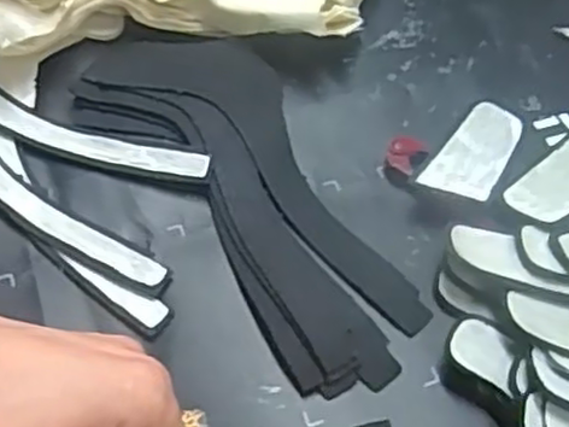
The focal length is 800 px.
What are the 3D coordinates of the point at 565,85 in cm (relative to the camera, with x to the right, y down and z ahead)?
(13.4, -6.1, 38.6)

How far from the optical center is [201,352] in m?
0.306

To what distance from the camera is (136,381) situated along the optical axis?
0.233 metres

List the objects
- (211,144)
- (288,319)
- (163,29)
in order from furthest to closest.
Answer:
(163,29)
(211,144)
(288,319)

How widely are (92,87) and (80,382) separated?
0.599 feet

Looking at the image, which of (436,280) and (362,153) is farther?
(362,153)

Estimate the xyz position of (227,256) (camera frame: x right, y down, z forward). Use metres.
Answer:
(-0.023, 0.017, 0.326)

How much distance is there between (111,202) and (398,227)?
0.123m

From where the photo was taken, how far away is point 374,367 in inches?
11.85

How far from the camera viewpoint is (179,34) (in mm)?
393

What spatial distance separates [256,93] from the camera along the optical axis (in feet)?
1.237

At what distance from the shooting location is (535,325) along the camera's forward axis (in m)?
0.298

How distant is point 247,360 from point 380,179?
10.4cm

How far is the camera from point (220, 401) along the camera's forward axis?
0.969 ft

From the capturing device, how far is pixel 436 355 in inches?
12.04

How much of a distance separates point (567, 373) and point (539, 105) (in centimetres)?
14.2

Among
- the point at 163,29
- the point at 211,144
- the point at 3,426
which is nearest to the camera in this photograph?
the point at 3,426

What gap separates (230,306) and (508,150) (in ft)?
0.469

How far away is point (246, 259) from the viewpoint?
1.044ft

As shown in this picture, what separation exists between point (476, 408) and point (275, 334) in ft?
0.257

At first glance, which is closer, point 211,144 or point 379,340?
point 379,340

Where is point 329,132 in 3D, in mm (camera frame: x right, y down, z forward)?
(21, -37, 365)

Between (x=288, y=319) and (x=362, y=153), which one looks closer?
(x=288, y=319)
